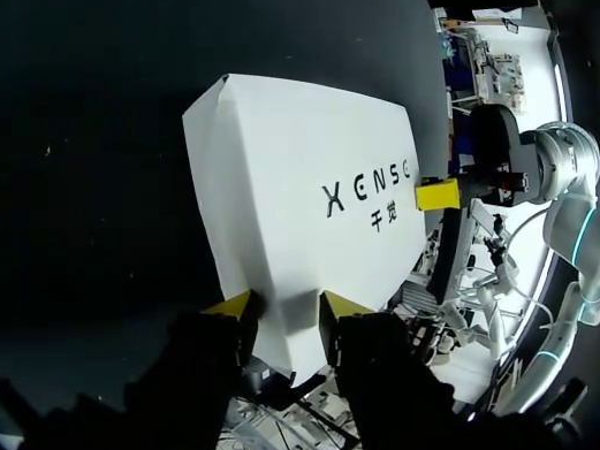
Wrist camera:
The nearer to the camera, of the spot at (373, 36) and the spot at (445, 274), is the spot at (373, 36).
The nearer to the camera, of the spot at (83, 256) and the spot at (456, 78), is the spot at (83, 256).
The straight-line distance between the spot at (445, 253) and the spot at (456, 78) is 366.2 centimetres.
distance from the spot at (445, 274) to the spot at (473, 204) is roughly 71.0 centimetres
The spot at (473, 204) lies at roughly 147.4 centimetres from the camera.
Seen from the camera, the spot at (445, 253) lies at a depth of 115.0 centimetres.
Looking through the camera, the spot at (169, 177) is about 10.7 centimetres away.
